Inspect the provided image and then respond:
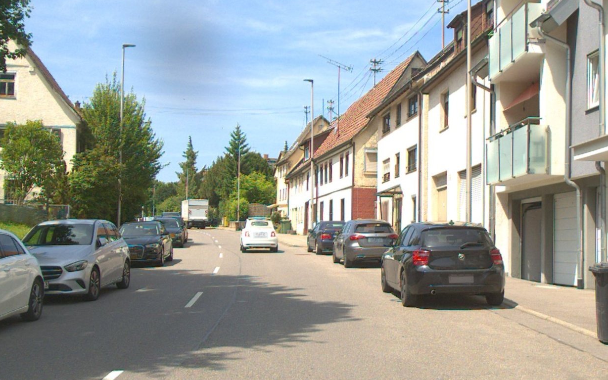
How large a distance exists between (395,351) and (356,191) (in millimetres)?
34749

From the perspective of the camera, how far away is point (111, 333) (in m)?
11.0

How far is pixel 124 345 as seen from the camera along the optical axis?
10.00 metres

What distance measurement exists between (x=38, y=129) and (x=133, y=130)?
394 inches

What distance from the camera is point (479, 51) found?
25.7 meters

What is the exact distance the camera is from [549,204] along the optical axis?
20625 millimetres

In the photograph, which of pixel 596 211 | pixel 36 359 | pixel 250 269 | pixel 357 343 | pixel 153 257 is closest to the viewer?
pixel 36 359

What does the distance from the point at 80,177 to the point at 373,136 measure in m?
15.6

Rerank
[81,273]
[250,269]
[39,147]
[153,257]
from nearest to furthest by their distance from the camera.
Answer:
1. [81,273]
2. [250,269]
3. [153,257]
4. [39,147]

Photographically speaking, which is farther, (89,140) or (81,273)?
(89,140)

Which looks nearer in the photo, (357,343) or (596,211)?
(357,343)

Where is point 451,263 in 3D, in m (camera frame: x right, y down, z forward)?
(2.48, 1.17, 13.28)

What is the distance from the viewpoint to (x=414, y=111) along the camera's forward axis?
35730 mm

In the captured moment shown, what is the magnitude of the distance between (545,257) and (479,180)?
5674 millimetres

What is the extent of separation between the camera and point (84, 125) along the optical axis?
40.6 metres

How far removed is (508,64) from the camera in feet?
67.3

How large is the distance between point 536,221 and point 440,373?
1640 centimetres

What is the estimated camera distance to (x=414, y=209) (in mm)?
35383

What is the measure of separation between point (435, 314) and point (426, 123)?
21.7m

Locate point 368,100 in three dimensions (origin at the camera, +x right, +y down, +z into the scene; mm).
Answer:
(4107, -5417, 50844)

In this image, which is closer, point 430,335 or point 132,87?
point 430,335

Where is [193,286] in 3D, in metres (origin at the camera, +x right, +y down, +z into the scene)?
(-2.60, 2.16, 18.87)

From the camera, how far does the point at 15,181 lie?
33179 mm
